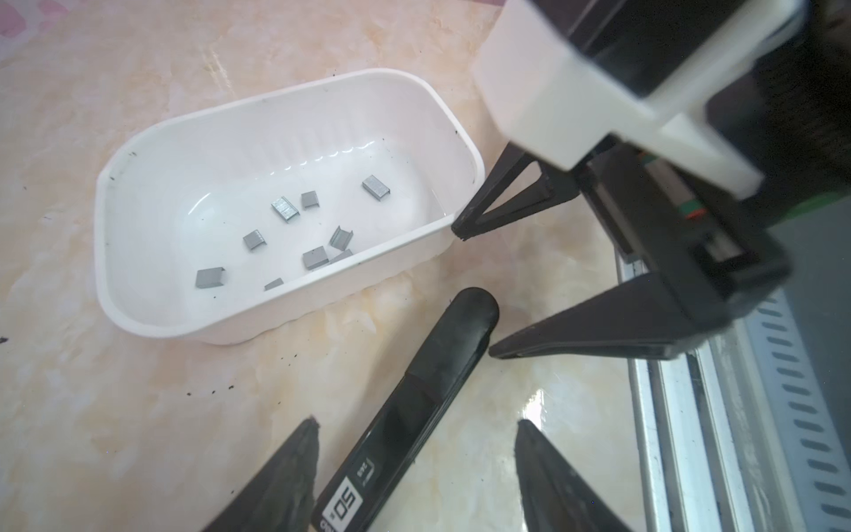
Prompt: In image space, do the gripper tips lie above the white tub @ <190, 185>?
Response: No.

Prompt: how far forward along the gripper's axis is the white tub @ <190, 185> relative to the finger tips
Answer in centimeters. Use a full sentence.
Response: For the fingertips to be even with the white tub @ <190, 185>, the arm must advance 19.1 cm.

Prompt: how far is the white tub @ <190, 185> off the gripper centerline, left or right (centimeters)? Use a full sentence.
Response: In the left-right direction, the white tub @ <190, 185> is displaced from the claw by 18.4 cm to the left.

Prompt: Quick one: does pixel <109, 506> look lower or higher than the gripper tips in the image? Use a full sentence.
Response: Pixel <109, 506> is lower in the image.

